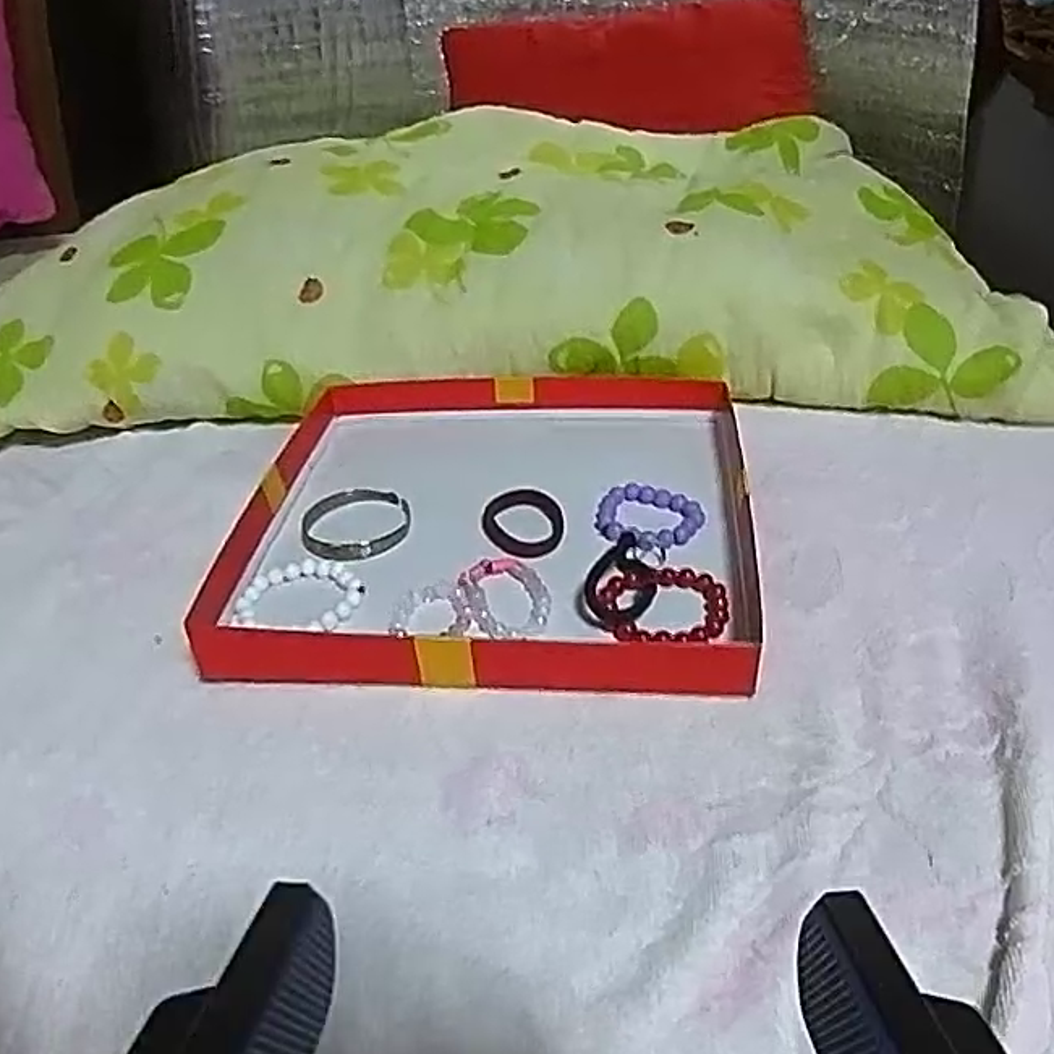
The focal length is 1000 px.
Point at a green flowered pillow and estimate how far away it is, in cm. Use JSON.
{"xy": [750, 259], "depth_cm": 63.4}
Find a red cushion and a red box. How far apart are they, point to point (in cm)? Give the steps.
Red cushion: pixel (722, 62), depth ~ 97.4 cm
Red box: pixel (229, 653), depth ~ 45.5 cm
Difference in the image plane ~ 74.2 cm
Depth difference = 97.4 - 45.5 = 51.9 cm
Distance = sqrt(difference in the image plane**2 + depth difference**2) = sqrt(74.2**2 + 51.9**2) = 90.5 cm
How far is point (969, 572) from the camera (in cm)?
52.3
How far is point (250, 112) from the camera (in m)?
1.125
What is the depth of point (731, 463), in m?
0.589
